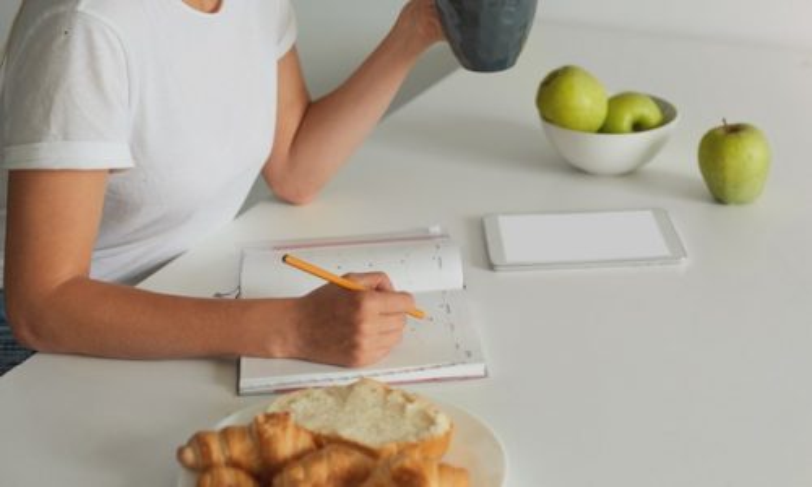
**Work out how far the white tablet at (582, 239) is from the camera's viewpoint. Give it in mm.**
1925 mm.

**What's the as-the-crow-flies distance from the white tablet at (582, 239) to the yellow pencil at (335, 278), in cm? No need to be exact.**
32 cm.

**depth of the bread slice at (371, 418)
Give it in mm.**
1566 mm.

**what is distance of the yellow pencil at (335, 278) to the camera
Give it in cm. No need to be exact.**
171 cm.

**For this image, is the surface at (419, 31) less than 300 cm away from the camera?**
Yes.

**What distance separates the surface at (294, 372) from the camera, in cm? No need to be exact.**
169 cm.

